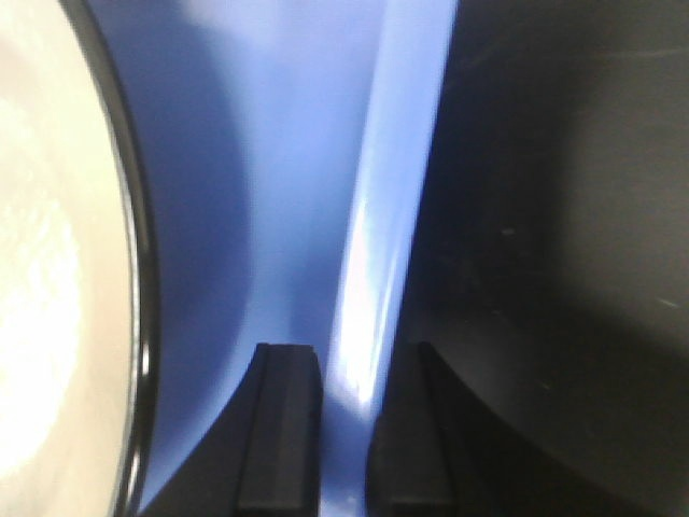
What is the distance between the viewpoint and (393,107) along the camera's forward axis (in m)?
0.095

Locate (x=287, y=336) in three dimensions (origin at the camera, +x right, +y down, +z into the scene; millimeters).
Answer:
(-15, 26, 144)

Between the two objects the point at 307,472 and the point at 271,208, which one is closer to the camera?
the point at 307,472

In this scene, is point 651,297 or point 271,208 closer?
point 651,297

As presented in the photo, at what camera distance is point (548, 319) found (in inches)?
4.97

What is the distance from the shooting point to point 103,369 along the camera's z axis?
0.132 m

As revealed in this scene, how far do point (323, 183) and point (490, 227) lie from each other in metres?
0.044

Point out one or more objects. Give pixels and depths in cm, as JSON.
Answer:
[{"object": "tray floor", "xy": [281, 162], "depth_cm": 14.5}]

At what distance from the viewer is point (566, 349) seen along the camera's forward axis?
0.410 feet

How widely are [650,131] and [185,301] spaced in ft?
0.401

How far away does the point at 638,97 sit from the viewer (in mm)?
116

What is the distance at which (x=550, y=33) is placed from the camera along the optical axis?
12.3 centimetres

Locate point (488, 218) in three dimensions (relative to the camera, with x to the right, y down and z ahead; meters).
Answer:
(0.035, -0.006, 0.131)

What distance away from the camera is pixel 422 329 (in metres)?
0.137

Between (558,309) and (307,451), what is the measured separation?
0.246 feet

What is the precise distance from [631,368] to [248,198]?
0.103m

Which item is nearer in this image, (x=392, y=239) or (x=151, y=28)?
(x=392, y=239)

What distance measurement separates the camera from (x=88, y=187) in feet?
0.425
